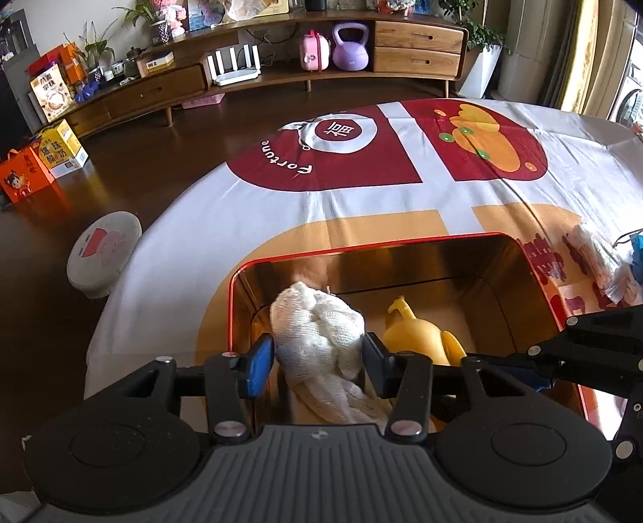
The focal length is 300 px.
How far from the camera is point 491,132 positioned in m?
0.36

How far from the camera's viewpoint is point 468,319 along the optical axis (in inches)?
8.03

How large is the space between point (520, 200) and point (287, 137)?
290mm

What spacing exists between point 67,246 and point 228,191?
123.0 centimetres

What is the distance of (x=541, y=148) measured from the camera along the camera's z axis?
0.35 m

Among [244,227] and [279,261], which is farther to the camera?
[244,227]

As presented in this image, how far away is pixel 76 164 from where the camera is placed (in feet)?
4.17

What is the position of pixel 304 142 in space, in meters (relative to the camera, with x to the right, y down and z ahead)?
(-0.017, -0.153, 0.343)

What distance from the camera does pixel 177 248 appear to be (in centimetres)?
26.1

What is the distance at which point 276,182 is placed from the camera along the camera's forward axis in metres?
0.30

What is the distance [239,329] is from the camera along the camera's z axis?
0.16 metres

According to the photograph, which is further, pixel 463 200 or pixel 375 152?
pixel 375 152

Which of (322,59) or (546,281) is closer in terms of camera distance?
(546,281)

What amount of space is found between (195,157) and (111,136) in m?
0.85

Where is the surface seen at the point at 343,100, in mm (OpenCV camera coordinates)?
(134, -886, 1414)

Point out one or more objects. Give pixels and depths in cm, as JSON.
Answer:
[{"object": "printed tablecloth", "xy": [201, 225], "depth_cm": 27.6}, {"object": "tin", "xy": [231, 306], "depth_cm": 15.4}]

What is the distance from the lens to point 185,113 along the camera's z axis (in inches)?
58.01

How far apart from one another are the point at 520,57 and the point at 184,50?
6.267 feet
